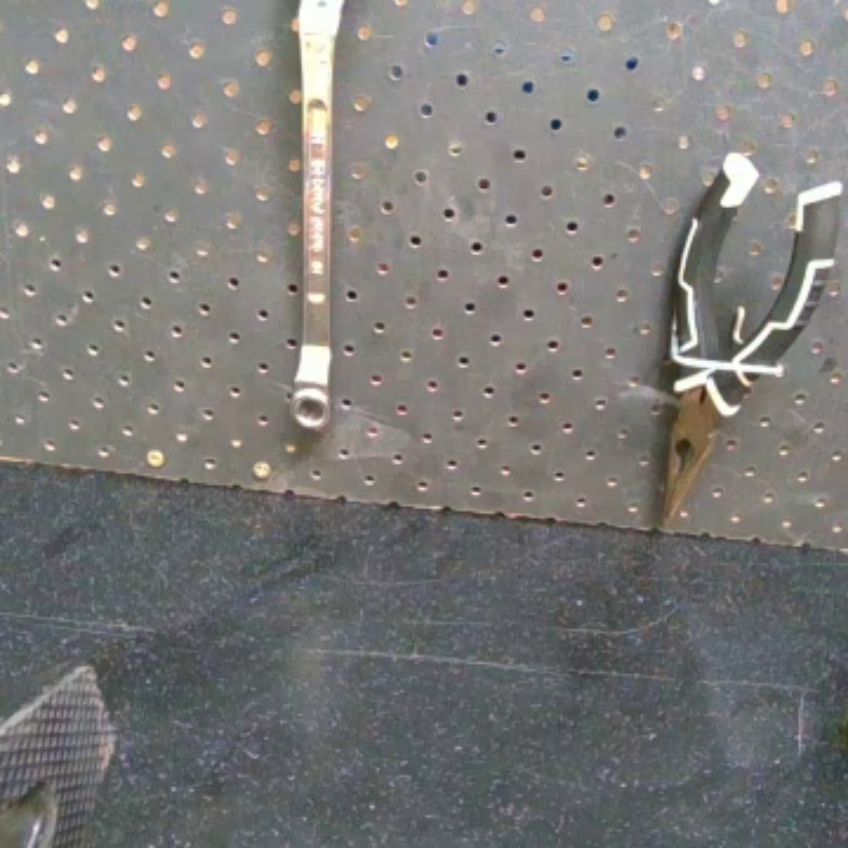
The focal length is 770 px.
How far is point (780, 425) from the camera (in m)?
0.356
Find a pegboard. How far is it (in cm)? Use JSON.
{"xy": [8, 175], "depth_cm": 31.7}
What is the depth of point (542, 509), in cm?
38.2
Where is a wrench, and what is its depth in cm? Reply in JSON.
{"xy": [316, 408], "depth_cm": 35.2}
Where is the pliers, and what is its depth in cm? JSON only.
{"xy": [719, 361], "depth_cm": 31.3}
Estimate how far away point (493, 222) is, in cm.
32.2
